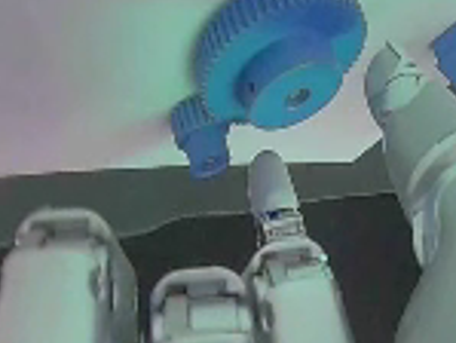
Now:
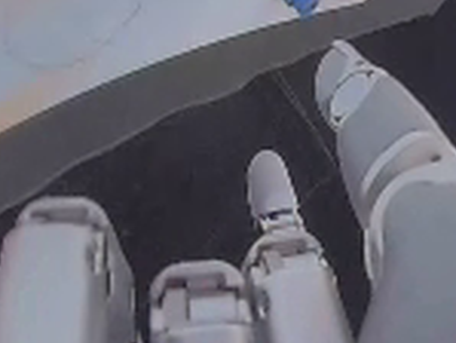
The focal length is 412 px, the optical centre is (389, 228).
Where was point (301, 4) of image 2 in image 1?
[197, 153]
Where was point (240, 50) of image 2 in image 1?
[128, 191]
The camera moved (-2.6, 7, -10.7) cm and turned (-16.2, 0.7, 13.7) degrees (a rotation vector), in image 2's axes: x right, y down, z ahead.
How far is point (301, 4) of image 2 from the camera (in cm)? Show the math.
Same point in image 1: (197, 153)
Lens distortion: too large to triangulate
Estimated depth ~ 23.7 cm
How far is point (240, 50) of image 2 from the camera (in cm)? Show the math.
Same point in image 1: (128, 191)
Lens distortion: too large to triangulate
Estimated depth ~ 27.3 cm
